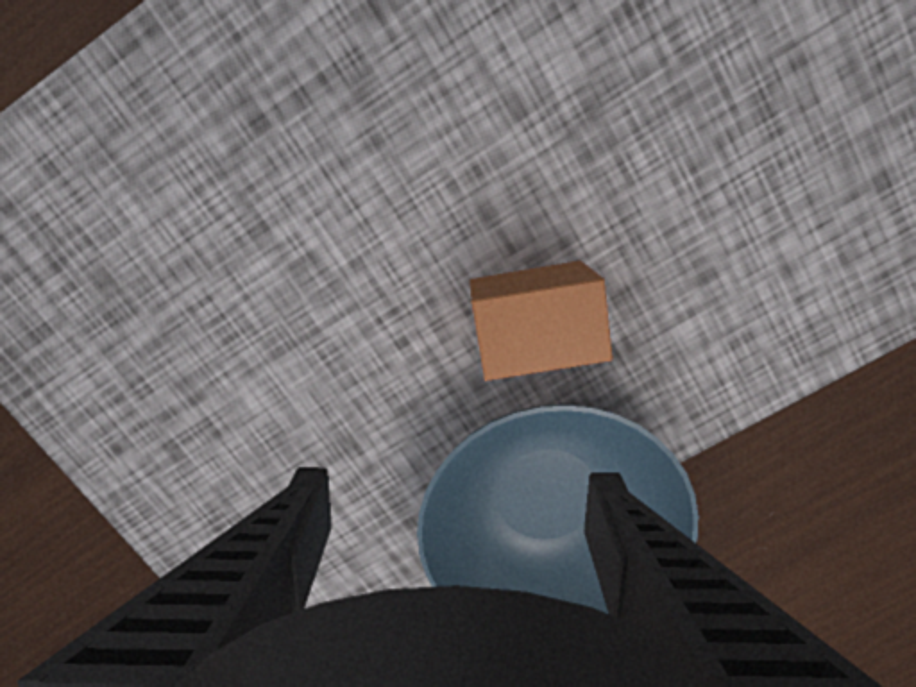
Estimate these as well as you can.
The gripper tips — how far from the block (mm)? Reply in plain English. The block sits 190 mm from the gripper's fingertips.
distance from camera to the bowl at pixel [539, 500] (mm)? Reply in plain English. The depth of the bowl is 421 mm.
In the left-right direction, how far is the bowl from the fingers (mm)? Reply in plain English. Measured sideways from the fingers, the position of the bowl is 55 mm to the right.
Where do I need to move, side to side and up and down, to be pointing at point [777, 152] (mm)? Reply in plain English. Centering the claw on point [777, 152] means moving it 188 mm to the right and 71 mm up.
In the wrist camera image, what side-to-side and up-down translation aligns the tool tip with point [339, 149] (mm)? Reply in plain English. Pointing the fingers straight at point [339, 149] calls for a shift of 73 mm to the left and 73 mm up.
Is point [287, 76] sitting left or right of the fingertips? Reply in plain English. From the hand's current position, point [287, 76] is to the left.
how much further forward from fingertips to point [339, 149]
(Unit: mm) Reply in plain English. Along the tool axis, point [339, 149] sits beyond the tool tip by 254 mm.
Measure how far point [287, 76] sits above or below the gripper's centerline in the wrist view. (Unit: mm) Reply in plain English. The vertical component of point [287, 76]'s offset from the gripper axis, in the wrist image, is 114 mm up.
